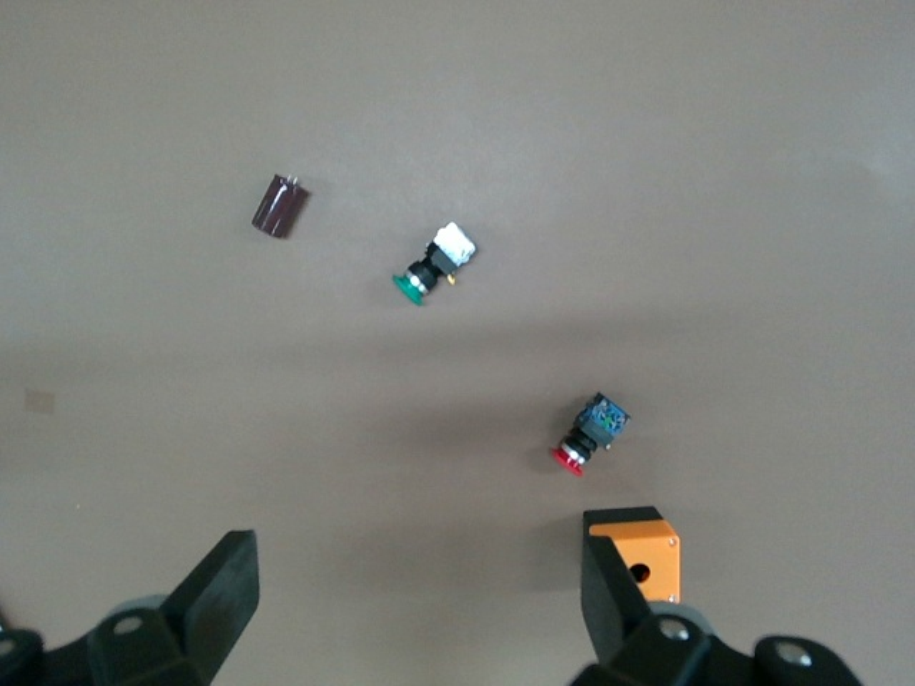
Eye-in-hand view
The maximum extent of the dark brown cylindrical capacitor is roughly 54 millimetres.
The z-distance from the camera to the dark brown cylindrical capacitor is 497 millimetres.
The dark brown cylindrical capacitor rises 24 millimetres from the work surface.
